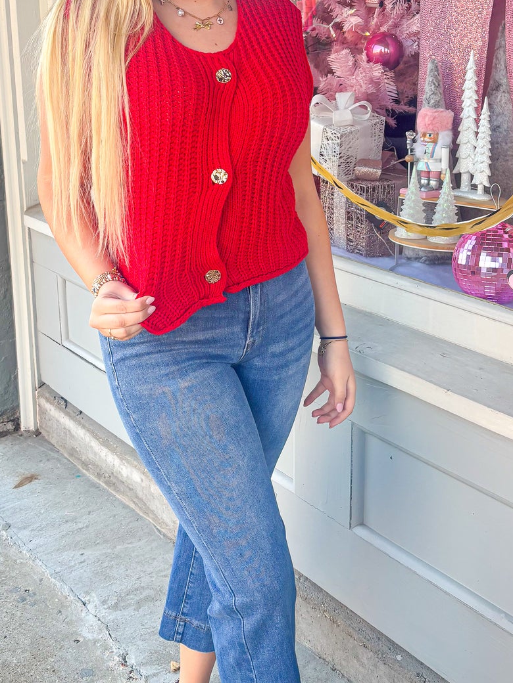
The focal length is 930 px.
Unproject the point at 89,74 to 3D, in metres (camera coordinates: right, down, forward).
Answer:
(-0.26, -0.41, 1.38)

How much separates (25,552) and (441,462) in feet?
4.55

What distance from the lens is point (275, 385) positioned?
5.35ft

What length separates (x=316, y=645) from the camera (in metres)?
2.34

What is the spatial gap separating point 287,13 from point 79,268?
0.56 metres

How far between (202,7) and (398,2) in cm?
76

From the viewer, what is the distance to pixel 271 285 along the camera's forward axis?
5.13ft

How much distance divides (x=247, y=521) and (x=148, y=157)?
603mm

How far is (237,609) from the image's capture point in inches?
62.0

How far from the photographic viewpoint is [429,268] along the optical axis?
6.81 ft

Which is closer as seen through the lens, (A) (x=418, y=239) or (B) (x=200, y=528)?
(B) (x=200, y=528)

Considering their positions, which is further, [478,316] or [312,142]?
[312,142]

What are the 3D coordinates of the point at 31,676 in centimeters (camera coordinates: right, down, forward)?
(-53, 78, 228)

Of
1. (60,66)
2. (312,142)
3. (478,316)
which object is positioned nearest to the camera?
(60,66)

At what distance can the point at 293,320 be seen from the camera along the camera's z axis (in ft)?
5.31

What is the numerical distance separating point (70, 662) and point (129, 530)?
0.57 m

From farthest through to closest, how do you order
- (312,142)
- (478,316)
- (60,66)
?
(312,142), (478,316), (60,66)

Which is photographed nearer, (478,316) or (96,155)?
(96,155)

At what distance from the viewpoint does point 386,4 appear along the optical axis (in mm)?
2094

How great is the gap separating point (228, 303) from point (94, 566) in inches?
55.0

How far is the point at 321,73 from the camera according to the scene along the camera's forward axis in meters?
2.29

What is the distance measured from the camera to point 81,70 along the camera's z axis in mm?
1379

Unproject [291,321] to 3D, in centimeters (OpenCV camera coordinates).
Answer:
(6, -4, 161)
